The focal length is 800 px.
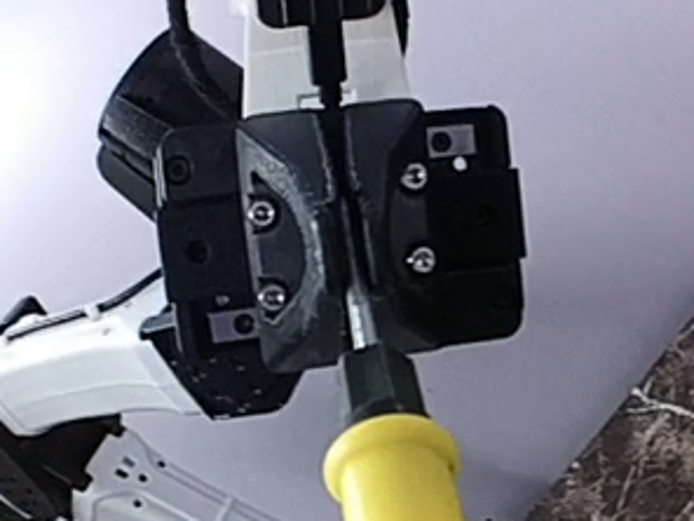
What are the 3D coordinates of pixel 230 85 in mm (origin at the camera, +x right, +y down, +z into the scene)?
(-43, -64, 289)

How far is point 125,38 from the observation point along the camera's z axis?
26.23 inches

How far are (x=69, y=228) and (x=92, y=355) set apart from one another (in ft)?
1.100

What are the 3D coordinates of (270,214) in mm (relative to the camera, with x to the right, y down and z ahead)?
(-19, -12, 204)

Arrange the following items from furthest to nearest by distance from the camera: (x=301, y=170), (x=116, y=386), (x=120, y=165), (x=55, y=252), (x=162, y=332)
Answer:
(x=55, y=252), (x=116, y=386), (x=162, y=332), (x=120, y=165), (x=301, y=170)

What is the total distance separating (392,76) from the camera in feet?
0.744

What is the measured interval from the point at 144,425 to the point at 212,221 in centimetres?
52.8

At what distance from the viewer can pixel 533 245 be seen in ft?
2.266

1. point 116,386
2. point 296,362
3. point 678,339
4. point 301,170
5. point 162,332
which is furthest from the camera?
point 678,339

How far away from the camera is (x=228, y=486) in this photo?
0.718 meters

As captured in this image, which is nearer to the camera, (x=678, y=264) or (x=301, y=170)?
(x=301, y=170)

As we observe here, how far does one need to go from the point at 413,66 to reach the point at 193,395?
15.72 inches

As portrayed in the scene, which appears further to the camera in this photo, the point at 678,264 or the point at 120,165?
the point at 678,264

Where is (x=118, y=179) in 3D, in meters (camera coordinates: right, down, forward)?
(-0.095, -0.034, 0.324)

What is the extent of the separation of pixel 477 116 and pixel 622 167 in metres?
0.494

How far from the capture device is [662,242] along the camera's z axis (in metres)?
0.681

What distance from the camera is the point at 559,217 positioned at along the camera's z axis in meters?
0.683

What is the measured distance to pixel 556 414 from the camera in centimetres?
71.0

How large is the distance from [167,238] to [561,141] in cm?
51.5

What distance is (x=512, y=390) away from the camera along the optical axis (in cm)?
71.0

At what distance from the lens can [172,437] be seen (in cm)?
71.1

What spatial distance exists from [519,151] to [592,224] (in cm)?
9.2

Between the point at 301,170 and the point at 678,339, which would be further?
the point at 678,339
